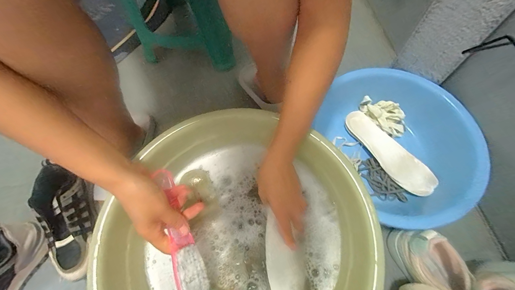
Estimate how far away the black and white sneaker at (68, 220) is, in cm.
44.7
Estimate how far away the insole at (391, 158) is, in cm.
50.9
